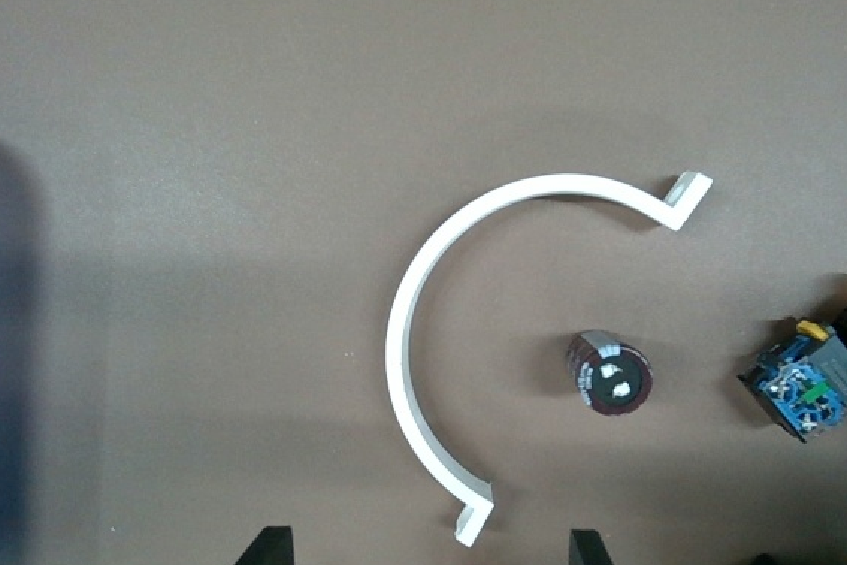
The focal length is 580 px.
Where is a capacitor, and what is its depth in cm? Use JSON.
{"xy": [608, 368], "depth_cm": 23.4}
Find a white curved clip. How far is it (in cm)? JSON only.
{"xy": [681, 199], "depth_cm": 24.2}
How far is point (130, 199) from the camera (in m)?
0.28
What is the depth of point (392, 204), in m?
0.27
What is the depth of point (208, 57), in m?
0.26
